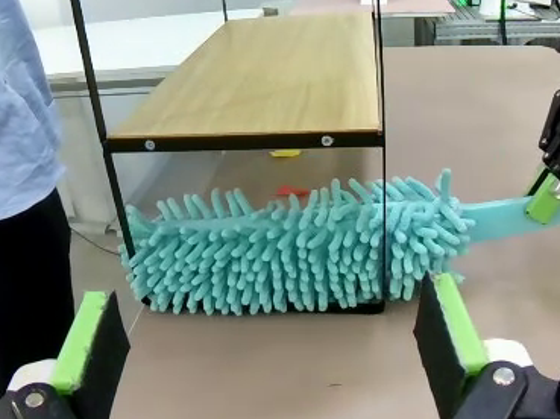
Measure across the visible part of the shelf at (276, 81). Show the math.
Actual size ≈ 19.3 cm
Opposite edges: (158, 85), (378, 79)
Size in the image = √((378 − 158)² + (85 − 79)²) = 220 px
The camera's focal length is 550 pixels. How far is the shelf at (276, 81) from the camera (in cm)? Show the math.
Depth = focal length × actual size / size in the image = 550 × 19.3 / 220 = 48.2 cm
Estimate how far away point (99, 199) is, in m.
1.96
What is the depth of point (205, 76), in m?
0.50
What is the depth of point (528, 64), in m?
0.91
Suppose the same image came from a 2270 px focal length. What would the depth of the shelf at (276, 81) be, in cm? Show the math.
Depth = focal length × actual size / size in the image = 2270 × 19.3 / 220 = 199.1 cm
